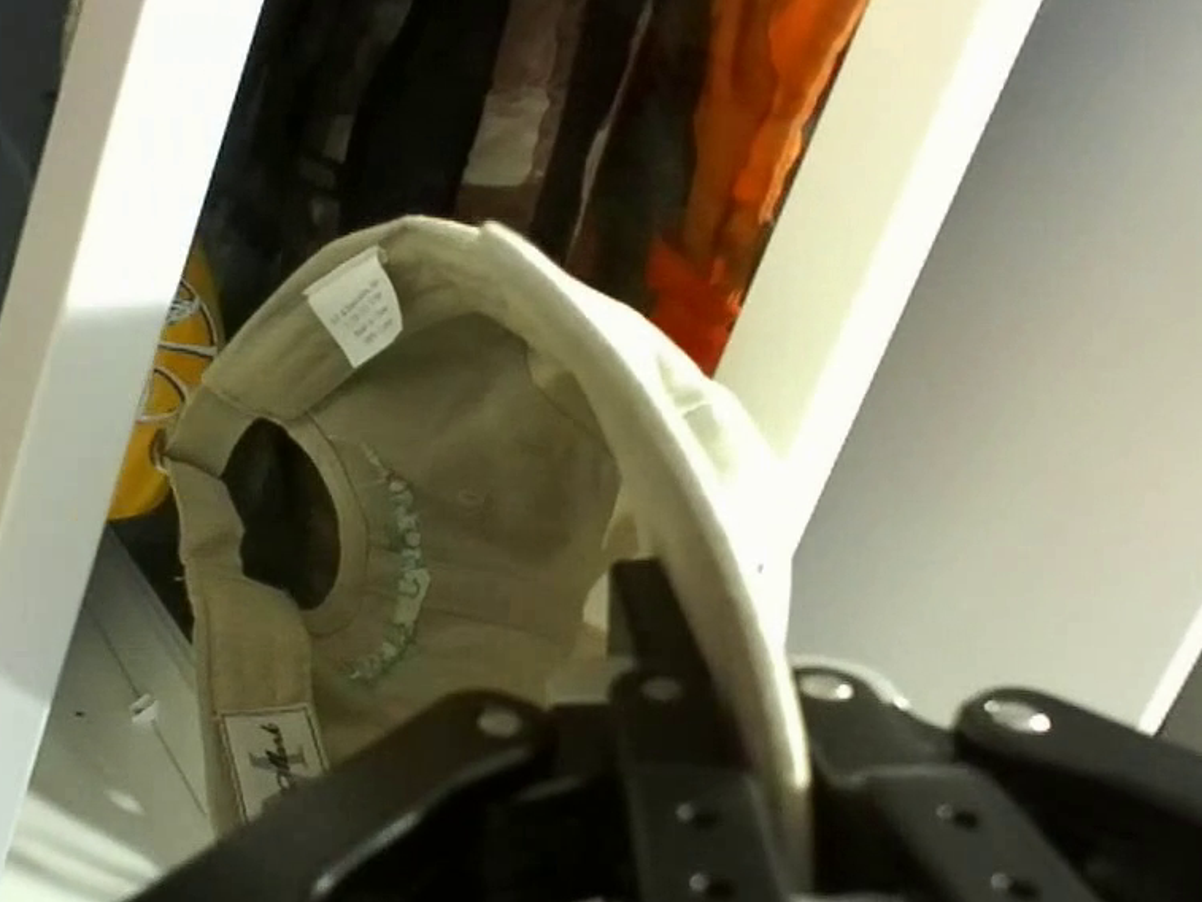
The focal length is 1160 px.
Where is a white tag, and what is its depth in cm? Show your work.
Position in the image: (354, 307)
Opposite edges: (336, 267), (390, 343)
Span in the image = √((390 − 336)² + (343 − 267)²) = 93 px
Physical span ≈ 1.5 cm
Distance from the camera = focal length × physical span ÷ span in the image = 1160 × 1.5 ÷ 93 = 18.7 cm
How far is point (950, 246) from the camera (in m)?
0.564
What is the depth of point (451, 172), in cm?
47.5
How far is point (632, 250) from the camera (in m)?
0.399
